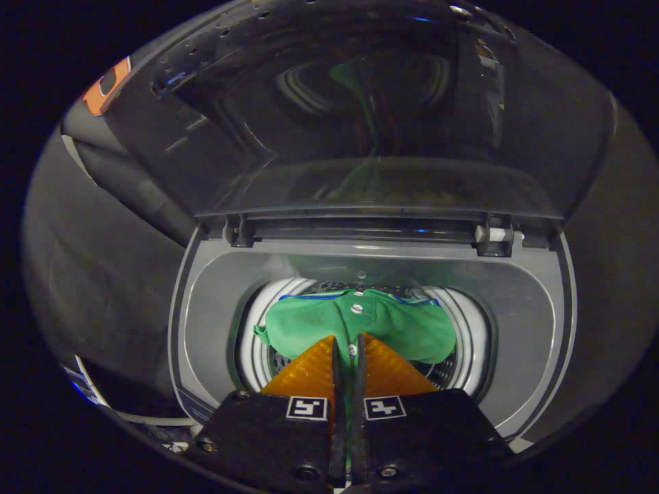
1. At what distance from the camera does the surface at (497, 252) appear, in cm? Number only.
13.5
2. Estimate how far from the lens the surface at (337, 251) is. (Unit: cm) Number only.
17.4
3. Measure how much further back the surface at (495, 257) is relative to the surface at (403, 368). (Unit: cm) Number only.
3.9
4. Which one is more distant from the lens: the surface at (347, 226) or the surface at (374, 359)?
surface at (347, 226)
